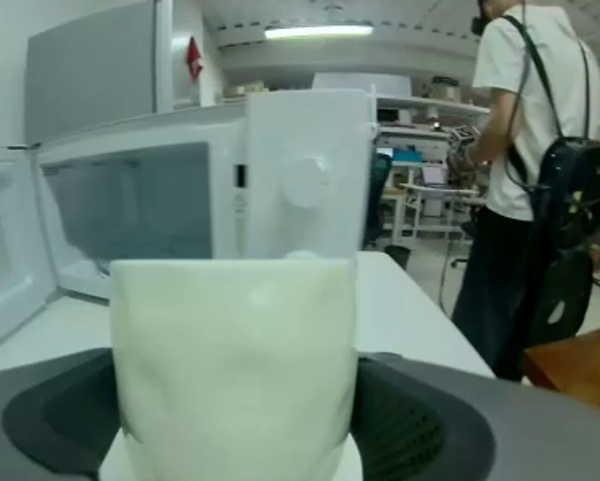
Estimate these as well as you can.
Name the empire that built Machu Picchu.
The Inca Empire
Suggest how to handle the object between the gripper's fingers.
Grip it gently and keep it upright
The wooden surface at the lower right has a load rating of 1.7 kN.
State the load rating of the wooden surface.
1.7 kN
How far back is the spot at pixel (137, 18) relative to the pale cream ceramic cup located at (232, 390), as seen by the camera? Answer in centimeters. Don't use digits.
thirty-nine centimetres
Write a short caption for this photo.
Gripper holding a cup in a lab
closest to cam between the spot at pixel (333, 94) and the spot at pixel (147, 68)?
the spot at pixel (333, 94)
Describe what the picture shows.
A dark gripper holds a pale cup in front of an open white appliance, while a person in a white T-shirt stands to the right in a cluttered workspace.
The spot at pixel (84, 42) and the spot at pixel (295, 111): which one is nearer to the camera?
the spot at pixel (295, 111)
